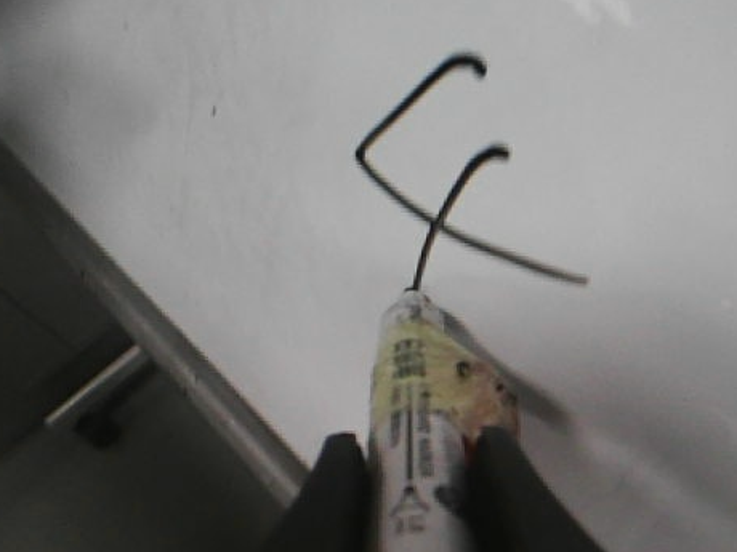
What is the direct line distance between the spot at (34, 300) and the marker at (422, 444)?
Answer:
About 1234 millimeters apart.
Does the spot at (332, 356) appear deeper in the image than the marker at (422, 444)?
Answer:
yes
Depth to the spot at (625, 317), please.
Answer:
The depth is 163 millimeters.
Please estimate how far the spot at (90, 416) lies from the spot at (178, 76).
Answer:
Around 1219 millimeters, point to point.
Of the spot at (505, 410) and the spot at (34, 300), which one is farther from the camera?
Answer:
The spot at (34, 300) is the more distant one.
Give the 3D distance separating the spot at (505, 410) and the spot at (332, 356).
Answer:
Looks like 104 millimeters.
